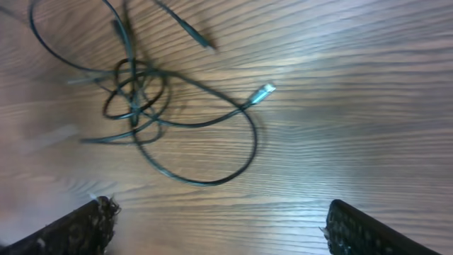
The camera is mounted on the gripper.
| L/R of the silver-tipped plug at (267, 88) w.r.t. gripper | right |
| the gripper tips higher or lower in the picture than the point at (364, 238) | higher |
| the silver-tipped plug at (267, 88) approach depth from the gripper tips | 177 mm |
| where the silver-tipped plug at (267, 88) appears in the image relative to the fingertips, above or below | above |
